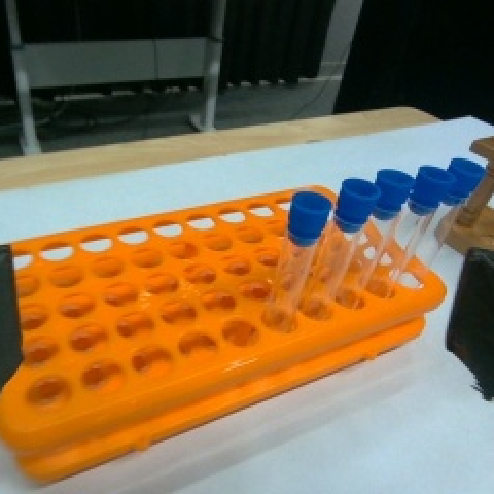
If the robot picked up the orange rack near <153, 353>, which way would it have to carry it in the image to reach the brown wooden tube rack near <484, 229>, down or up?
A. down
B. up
B
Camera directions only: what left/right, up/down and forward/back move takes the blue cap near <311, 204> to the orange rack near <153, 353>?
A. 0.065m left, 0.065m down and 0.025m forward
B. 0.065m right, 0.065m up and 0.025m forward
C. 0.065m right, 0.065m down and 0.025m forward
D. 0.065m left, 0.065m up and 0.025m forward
A
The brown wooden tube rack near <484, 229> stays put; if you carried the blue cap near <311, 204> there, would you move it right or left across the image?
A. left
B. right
B
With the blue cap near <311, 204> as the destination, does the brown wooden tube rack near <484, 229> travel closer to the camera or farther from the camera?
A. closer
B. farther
A
